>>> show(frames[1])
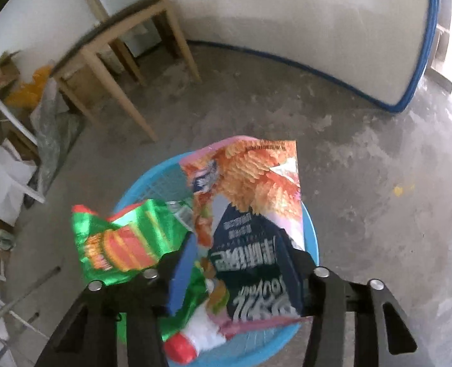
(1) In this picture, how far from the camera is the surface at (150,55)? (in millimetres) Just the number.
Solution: 1083
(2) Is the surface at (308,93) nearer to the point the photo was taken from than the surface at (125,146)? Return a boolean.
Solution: True
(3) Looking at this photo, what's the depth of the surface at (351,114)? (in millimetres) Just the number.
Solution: 465
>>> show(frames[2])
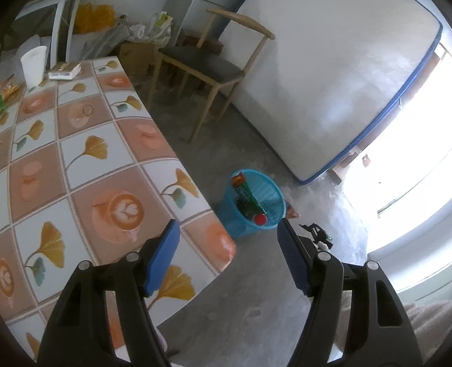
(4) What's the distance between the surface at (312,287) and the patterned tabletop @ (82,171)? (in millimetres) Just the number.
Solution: 245
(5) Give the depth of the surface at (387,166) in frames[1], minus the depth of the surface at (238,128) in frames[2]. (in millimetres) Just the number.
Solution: -896
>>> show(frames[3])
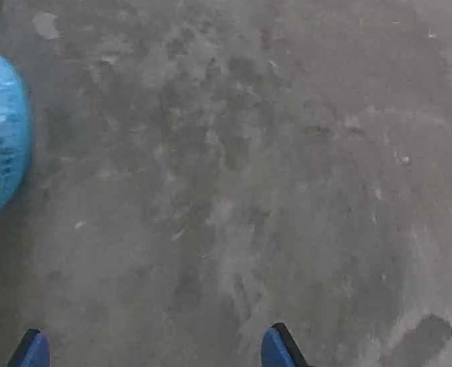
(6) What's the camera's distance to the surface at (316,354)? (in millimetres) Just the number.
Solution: 241
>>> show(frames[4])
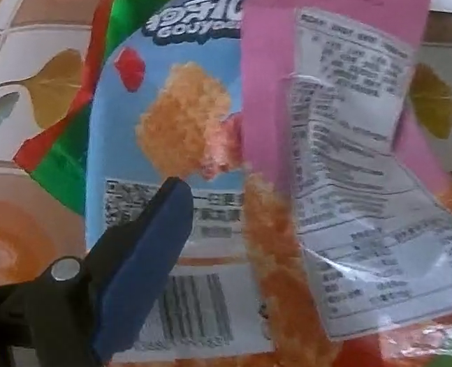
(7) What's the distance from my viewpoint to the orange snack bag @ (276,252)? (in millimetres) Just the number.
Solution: 137
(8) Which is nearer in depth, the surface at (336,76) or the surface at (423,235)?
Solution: surface at (423,235)
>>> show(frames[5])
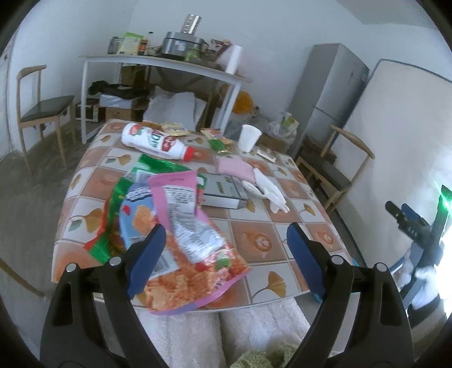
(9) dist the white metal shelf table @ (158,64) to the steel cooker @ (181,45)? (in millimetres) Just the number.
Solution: 203
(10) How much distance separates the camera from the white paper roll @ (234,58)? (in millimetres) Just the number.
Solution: 781
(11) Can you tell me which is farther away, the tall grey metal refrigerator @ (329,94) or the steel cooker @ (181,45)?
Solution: tall grey metal refrigerator
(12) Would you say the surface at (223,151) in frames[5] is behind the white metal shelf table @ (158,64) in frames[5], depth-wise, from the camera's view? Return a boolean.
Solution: False
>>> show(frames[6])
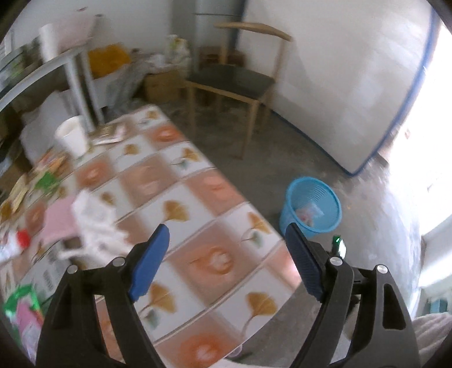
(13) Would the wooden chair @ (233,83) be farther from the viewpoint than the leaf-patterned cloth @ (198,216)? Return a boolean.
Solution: True
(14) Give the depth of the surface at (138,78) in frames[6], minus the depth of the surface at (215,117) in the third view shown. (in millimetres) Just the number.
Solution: 780
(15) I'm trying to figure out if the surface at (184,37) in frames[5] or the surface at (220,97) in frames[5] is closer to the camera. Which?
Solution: surface at (184,37) in frames[5]
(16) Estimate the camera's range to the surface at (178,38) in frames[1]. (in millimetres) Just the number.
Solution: 540
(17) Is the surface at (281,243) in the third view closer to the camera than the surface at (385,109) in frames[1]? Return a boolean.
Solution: True
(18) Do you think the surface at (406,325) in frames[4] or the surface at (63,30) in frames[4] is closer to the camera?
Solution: surface at (406,325) in frames[4]
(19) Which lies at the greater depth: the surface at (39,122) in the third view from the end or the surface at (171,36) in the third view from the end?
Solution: surface at (39,122) in the third view from the end
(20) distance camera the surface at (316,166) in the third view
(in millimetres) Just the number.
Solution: 236
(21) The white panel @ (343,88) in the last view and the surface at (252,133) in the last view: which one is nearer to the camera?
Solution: white panel @ (343,88) in the last view
